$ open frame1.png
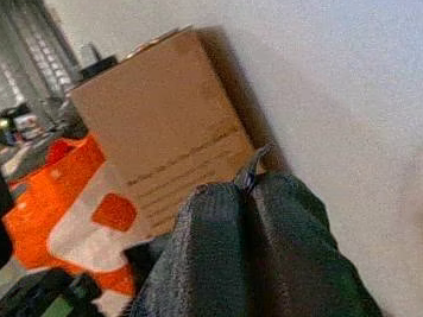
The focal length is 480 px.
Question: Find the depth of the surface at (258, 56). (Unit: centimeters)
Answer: approx. 57.8 cm

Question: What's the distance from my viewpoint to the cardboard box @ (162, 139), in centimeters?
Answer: approx. 63.7 cm

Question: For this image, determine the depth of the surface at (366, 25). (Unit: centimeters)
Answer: approx. 35.2 cm

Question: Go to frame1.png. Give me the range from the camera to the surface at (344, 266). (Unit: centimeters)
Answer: approx. 6.9 cm

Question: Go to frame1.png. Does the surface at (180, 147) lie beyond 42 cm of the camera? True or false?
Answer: true

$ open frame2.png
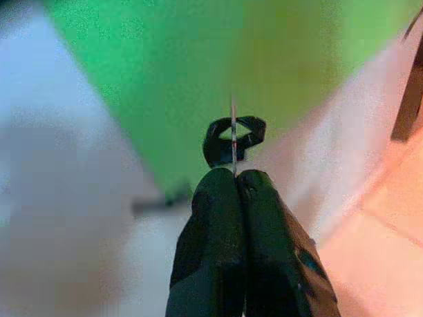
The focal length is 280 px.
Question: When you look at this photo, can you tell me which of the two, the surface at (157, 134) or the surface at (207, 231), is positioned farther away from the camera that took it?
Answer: the surface at (157, 134)

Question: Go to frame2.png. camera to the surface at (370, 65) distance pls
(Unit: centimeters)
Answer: approx. 46.7 cm

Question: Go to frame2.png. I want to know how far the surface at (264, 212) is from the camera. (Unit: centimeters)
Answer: approx. 6.9 cm

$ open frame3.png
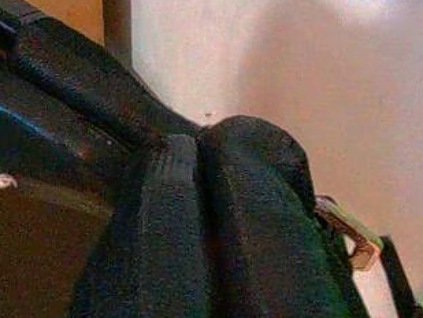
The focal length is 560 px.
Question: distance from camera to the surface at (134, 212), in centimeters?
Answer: approx. 7.1 cm

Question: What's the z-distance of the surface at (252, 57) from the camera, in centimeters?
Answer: approx. 41.6 cm

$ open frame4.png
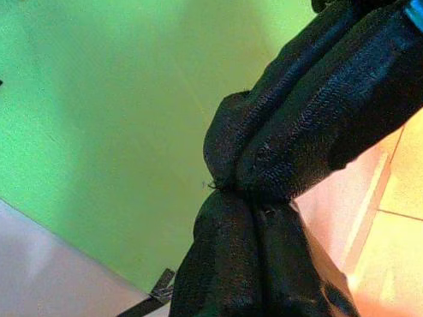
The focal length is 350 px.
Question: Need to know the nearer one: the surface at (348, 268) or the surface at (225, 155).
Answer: the surface at (225, 155)

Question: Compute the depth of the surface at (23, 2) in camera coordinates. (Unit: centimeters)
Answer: approx. 20.8 cm

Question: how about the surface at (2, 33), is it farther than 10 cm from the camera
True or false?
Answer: true

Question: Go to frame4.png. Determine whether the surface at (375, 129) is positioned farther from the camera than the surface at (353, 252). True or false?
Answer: false

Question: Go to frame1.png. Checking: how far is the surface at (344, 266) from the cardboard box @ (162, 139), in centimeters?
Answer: approx. 57.6 cm

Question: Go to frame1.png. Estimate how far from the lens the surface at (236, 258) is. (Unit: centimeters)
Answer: approx. 7.0 cm

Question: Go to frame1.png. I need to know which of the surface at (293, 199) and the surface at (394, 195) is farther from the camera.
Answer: the surface at (394, 195)

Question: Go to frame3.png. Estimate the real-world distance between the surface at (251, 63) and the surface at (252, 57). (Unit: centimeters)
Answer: approx. 0.6 cm

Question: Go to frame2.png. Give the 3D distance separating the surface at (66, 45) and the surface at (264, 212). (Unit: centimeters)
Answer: approx. 18.5 cm

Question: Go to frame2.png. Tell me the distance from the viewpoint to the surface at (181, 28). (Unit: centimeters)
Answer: approx. 23.0 cm

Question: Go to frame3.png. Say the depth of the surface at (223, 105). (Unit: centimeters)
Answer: approx. 47.8 cm

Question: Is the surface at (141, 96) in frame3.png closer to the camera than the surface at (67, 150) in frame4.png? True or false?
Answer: true

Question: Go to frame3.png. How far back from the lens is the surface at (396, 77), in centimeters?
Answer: approx. 29.4 cm

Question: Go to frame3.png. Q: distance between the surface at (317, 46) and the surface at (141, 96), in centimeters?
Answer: approx. 25.4 cm

